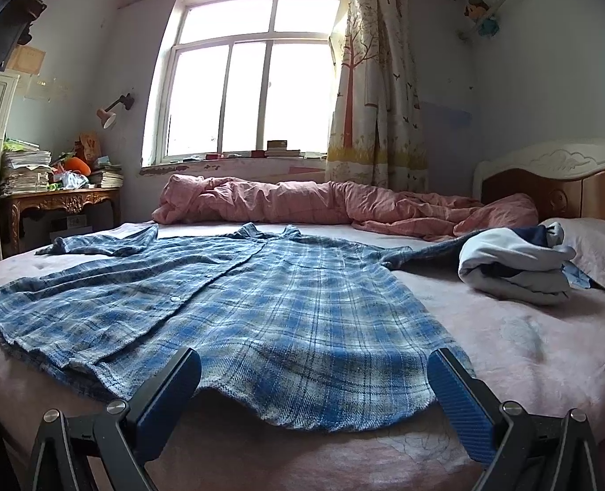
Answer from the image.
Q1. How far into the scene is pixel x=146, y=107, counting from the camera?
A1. 1452 mm

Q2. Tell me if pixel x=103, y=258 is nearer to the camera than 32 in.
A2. yes

